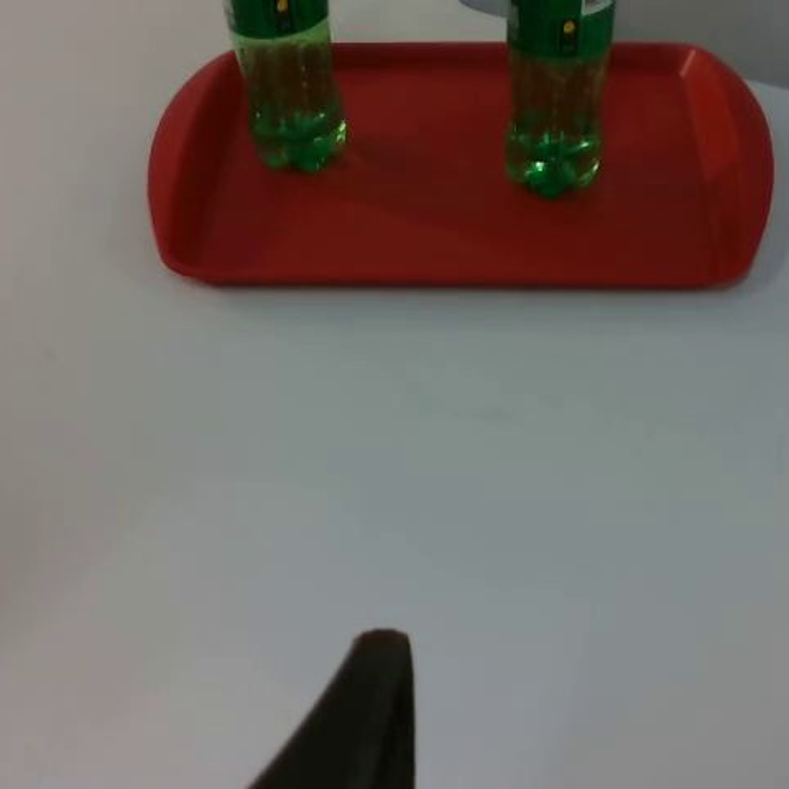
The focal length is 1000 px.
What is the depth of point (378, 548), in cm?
47.1
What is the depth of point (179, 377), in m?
0.547
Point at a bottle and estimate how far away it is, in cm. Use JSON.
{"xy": [559, 40], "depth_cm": 56.0}
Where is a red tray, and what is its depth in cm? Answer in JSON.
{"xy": [416, 206], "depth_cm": 63.7}
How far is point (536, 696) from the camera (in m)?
0.422
